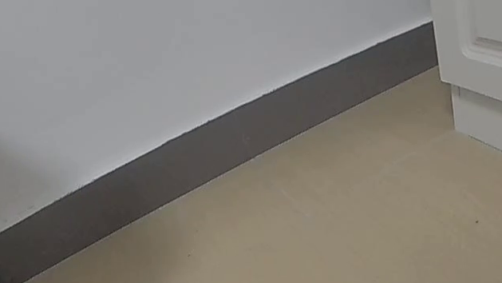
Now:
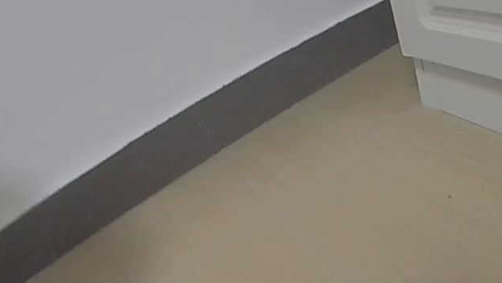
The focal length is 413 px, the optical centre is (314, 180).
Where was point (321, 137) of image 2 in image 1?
[354, 152]
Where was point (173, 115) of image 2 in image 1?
[212, 118]
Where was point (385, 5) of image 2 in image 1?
[428, 28]
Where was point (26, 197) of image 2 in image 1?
[62, 184]
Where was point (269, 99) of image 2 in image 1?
[305, 111]
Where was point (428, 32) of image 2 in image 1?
[467, 60]
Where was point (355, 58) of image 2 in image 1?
[394, 78]
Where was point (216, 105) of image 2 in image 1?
[254, 112]
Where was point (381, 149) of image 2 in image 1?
[412, 169]
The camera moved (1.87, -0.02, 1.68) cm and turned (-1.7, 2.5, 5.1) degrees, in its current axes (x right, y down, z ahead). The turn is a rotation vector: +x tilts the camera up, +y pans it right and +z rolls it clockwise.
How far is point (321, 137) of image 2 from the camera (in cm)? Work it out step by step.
Match in image 1: (354, 152)
Lens distortion: small
With the camera's turn undone = (354, 152) rotated by (1.7, -2.5, -5.1) degrees = (333, 137)
Parallax in x = 333 − 321 = 12 px
Pixels from centre = 333 − 314 = 19 px
Depth = (focal length × move right − pixels from centre × move ahead) / parallax = (413 × 1.87 − 19 × 1.68) / 12 = (772.31 − 31.92) / 12 = 740.39 / 12 = 61.7 cm
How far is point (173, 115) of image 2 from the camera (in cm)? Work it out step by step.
Match in image 1: (212, 118)
Lens distortion: too large to triangulate
Depth ≈ 61.0 cm
